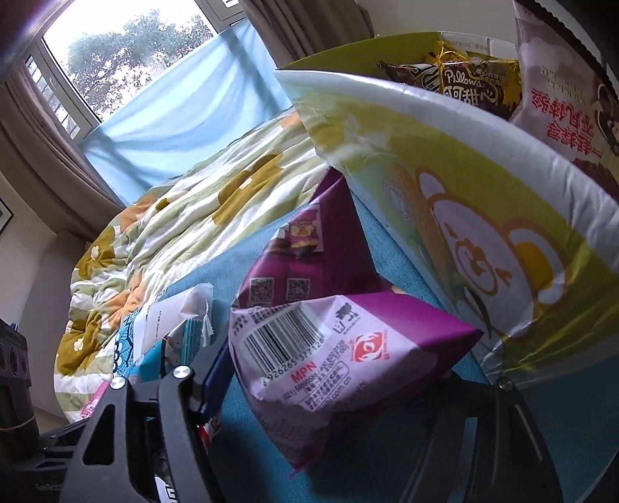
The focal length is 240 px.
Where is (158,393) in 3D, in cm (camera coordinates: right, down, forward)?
(-5.4, 4.6, 6.2)

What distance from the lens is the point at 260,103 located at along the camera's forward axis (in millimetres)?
1098

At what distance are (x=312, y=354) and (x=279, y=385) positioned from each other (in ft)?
0.048

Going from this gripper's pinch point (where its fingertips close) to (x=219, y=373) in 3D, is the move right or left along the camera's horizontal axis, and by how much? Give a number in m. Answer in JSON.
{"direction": "left", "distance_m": 0.036}

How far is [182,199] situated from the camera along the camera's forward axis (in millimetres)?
778

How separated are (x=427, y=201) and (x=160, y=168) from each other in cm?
149.5

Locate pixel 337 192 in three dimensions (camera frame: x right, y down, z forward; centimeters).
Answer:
(1.3, -3.3, 10.7)

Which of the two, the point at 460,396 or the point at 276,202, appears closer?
the point at 460,396

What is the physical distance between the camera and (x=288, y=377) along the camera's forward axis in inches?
2.73

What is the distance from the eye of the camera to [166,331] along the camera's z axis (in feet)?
0.593

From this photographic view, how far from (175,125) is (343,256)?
1404 mm

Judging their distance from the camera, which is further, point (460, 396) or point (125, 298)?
point (125, 298)

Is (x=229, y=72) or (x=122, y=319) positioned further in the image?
(x=229, y=72)

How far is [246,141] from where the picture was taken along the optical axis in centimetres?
80.7

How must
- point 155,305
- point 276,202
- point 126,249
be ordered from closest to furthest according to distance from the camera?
point 155,305, point 276,202, point 126,249

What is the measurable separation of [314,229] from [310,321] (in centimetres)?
4.2

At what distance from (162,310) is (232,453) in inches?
5.84

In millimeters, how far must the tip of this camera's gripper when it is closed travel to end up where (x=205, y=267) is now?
191

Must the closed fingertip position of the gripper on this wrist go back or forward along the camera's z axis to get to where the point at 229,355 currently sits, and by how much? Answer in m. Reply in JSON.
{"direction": "back", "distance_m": 0.042}

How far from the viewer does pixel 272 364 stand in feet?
0.241

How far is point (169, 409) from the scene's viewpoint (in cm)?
5.5

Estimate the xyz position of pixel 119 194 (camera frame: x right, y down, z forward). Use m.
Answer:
(-1.202, -0.442, 1.086)

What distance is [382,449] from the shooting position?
10.3cm

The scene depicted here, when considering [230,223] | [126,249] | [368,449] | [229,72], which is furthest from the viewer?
[229,72]

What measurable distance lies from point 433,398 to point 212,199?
77.4cm

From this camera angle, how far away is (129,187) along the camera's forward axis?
1.096 metres

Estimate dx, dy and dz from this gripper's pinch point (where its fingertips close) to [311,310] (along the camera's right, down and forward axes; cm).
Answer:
(-0.1, -2.0, -4.7)
